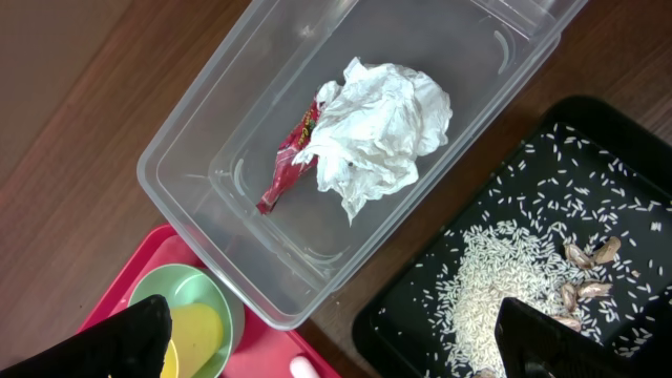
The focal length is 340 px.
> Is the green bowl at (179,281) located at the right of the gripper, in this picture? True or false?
False.
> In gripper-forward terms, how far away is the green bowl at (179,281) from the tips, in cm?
Approximately 19.9 cm.
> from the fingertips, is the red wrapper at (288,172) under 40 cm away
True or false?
True.
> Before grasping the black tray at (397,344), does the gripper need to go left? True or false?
False.
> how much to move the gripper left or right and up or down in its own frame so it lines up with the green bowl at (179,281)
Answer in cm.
Left by 15.6 cm, down by 15.7 cm.
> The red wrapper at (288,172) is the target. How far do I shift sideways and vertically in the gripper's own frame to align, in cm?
Left by 4.4 cm, down by 5.2 cm.
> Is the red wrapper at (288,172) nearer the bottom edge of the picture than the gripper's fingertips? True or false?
False.
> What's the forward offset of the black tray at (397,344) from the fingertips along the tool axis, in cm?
Approximately 15.3 cm.
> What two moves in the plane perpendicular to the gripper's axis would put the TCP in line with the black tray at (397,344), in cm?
Right by 5.9 cm, down by 19.0 cm.
